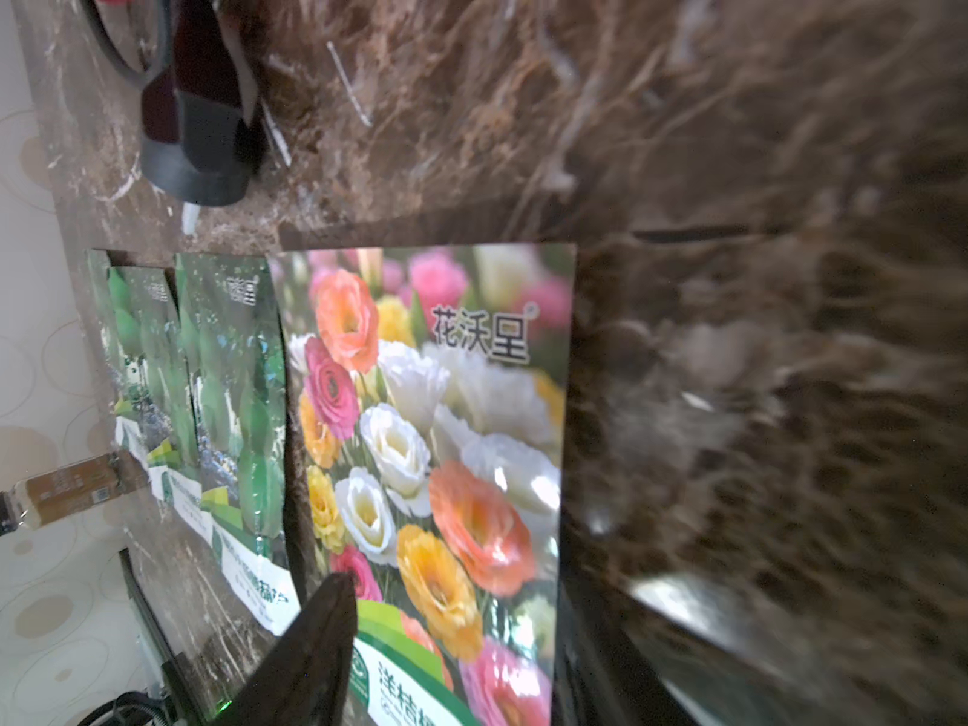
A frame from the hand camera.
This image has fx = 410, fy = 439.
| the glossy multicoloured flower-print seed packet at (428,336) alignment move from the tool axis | 0.7 cm to the left / 4.6 cm up |
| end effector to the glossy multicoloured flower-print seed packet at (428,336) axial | 3.3 cm |
